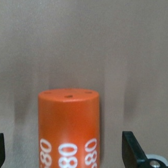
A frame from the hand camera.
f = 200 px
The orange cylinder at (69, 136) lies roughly 1.4 in from the fingertips.
